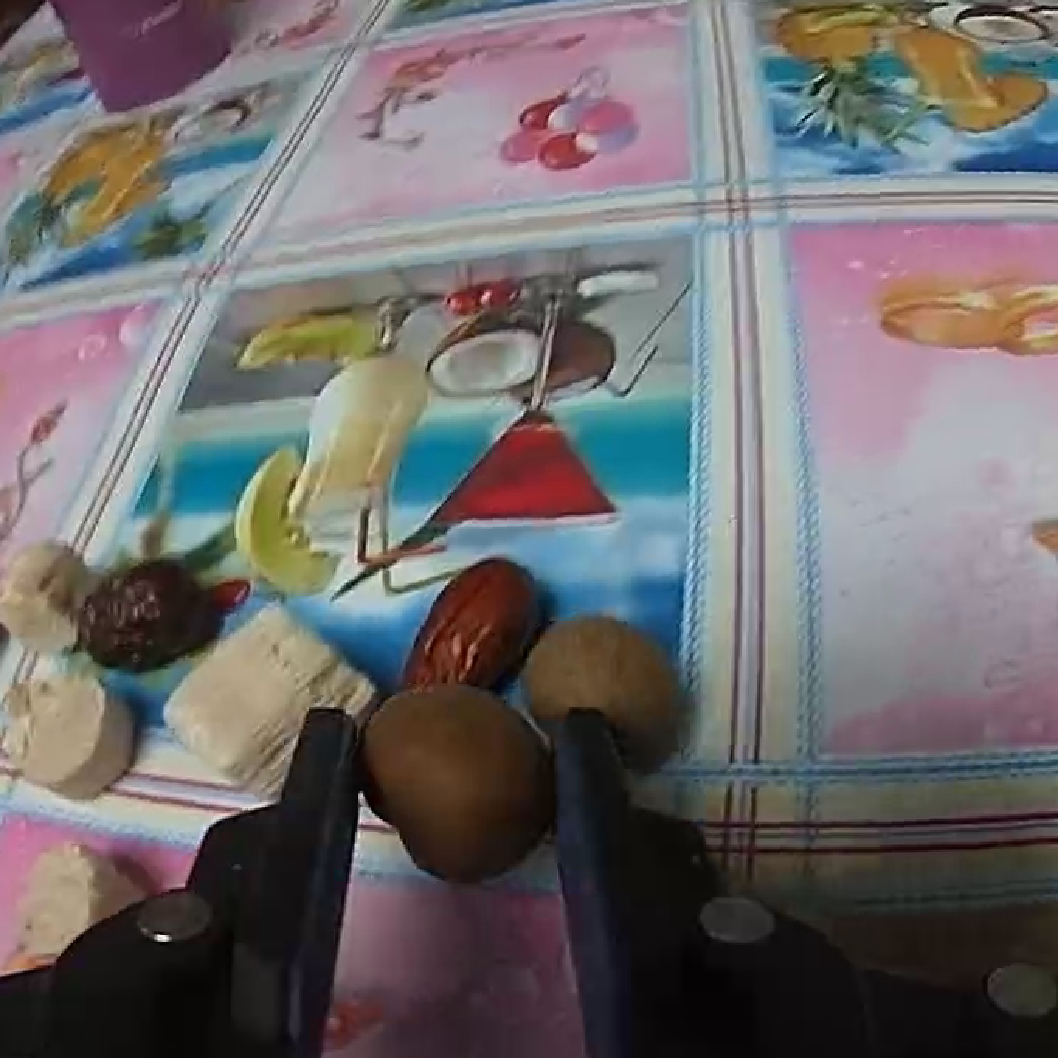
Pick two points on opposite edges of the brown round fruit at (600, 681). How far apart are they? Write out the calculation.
Actual size ≈ 2.4 cm
Endpoints: (534, 649), (680, 720)
Apparent size = √((680 - 534)² + (720 - 649)²) = 162 px
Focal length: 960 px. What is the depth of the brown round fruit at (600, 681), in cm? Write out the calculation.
Distance from the camera = focal length × actual size / apparent size = 960 × 2.4 / 162 = 14.2 cm
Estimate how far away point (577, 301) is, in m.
0.211
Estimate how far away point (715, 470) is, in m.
0.171
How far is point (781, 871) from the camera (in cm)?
12.3
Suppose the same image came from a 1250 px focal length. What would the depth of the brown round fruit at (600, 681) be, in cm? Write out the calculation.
Distance from the camera = focal length × actual size / apparent size = 1250 × 2.4 / 162 = 18.5 cm
